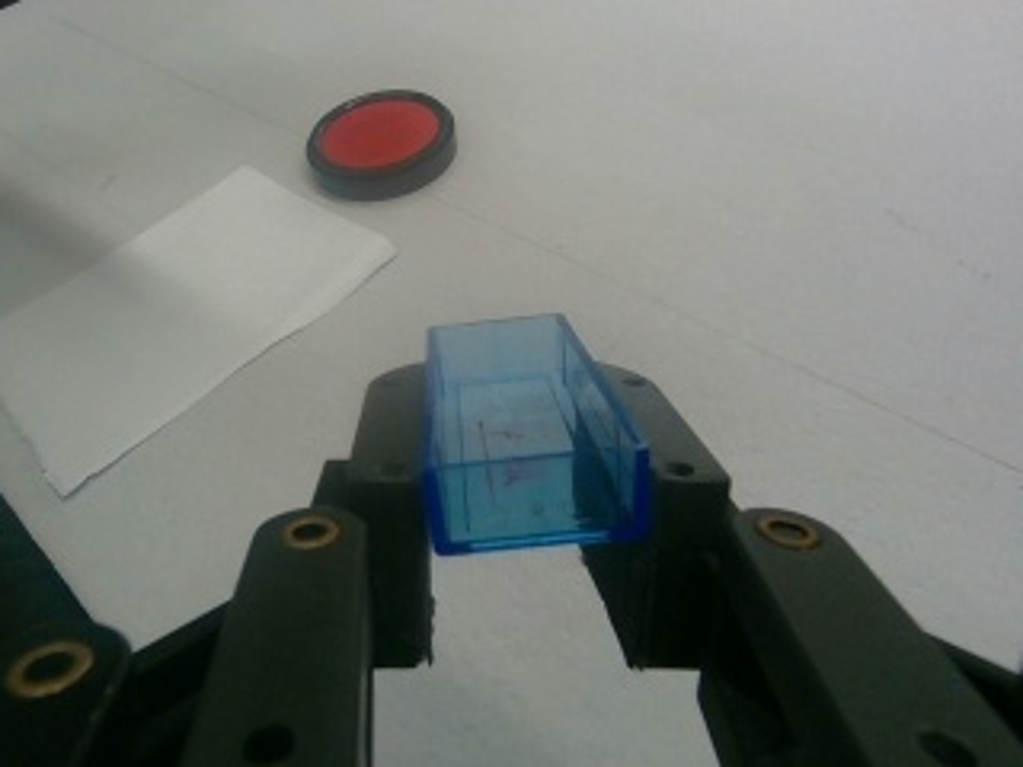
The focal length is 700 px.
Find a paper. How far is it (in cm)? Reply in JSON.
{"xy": [97, 362], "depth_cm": 26.8}
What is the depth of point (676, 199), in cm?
27.8
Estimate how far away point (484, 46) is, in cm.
37.6
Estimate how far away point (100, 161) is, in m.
0.361
